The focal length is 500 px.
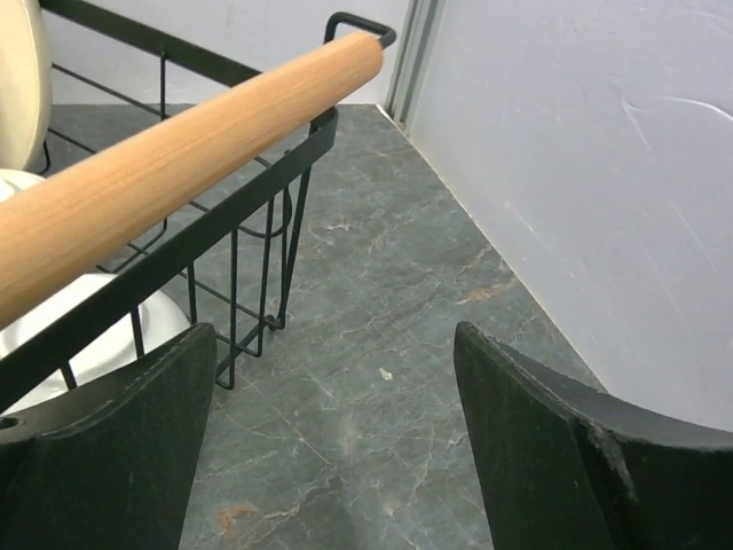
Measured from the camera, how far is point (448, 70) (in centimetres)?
55.4

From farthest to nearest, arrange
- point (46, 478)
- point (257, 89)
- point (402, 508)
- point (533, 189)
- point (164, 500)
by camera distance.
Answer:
point (533, 189)
point (402, 508)
point (257, 89)
point (164, 500)
point (46, 478)

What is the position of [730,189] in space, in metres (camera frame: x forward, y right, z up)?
(0.306, 0.217, 0.051)

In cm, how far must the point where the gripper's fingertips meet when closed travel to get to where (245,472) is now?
14.5

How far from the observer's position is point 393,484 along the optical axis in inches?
10.48

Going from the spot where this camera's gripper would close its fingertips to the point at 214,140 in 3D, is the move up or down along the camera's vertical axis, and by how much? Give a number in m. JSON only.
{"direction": "up", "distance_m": 0.050}

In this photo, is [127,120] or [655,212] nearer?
[655,212]

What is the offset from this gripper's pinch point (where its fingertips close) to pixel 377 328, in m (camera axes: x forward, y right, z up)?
(0.196, 0.017, -0.020)

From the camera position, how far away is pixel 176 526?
0.110m

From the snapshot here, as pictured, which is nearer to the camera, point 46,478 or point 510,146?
point 46,478

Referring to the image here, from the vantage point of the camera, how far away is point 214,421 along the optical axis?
10.65 inches

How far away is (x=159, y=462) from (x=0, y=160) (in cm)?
31.4

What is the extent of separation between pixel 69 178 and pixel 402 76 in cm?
57.9

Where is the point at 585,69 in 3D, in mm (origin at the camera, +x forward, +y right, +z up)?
(391, 169, 159)

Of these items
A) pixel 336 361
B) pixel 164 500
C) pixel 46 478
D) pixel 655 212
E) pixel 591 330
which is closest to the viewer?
pixel 46 478

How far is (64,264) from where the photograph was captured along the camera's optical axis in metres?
0.088

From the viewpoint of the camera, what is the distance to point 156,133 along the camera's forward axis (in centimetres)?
11.0

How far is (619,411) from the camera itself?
84 mm

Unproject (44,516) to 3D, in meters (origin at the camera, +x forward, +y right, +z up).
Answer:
(0.061, -0.041, -0.031)

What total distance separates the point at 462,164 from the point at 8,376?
19.77 inches

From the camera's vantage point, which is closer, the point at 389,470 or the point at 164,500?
the point at 164,500

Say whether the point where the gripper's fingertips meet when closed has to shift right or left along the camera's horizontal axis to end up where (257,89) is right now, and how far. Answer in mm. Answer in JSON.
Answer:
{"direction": "left", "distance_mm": 20}

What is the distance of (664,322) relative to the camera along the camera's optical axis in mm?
352

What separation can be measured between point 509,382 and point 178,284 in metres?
0.280

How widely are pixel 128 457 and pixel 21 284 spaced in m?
0.035

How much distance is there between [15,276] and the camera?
80mm

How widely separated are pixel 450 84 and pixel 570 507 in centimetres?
54.0
